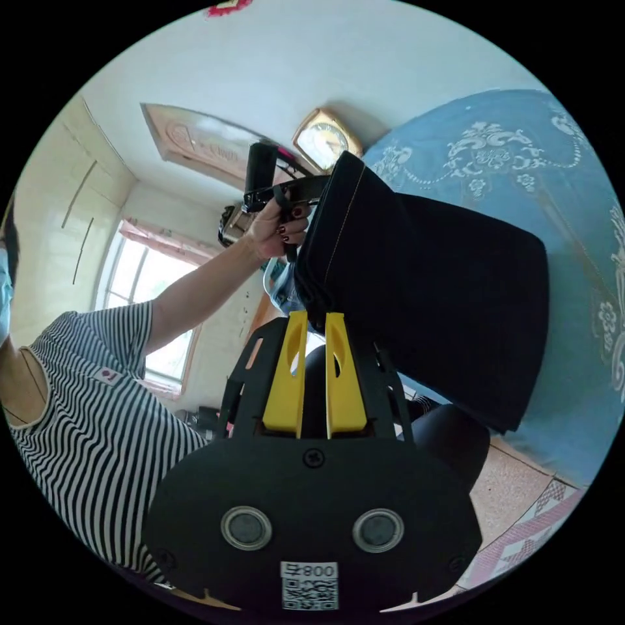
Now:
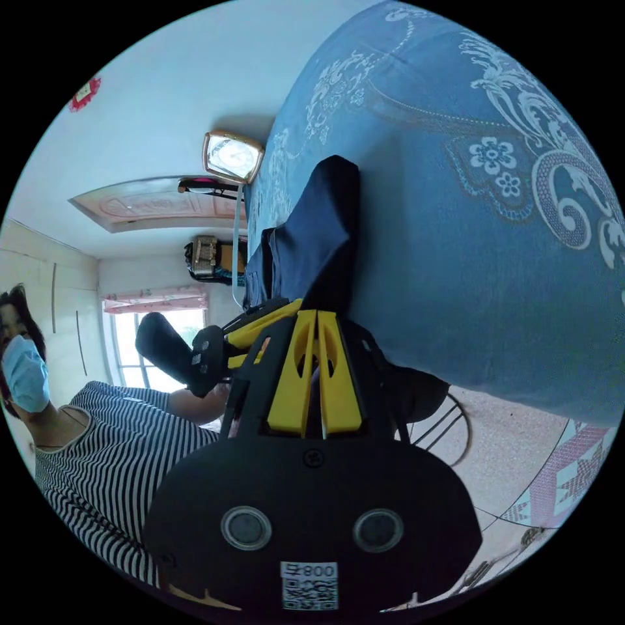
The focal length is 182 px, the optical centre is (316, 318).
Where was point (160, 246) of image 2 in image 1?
[203, 195]
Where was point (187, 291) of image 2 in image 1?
[206, 250]
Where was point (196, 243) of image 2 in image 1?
[239, 208]
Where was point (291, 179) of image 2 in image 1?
[402, 179]
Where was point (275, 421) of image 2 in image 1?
on the gripper
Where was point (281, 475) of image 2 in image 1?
on the gripper
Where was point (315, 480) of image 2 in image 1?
on the gripper
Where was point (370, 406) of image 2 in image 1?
on the gripper
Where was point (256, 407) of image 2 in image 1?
on the gripper
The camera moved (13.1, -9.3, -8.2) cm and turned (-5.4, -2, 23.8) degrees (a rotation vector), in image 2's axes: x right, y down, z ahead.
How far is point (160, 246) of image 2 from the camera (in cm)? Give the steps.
Match in image 1: (203, 195)
Lens distortion: too large to triangulate
Depth by eye ≈ 210.7 cm
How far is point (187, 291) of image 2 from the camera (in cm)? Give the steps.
Match in image 1: (206, 250)
Lens distortion: too large to triangulate
Depth by eye ≈ 267.7 cm
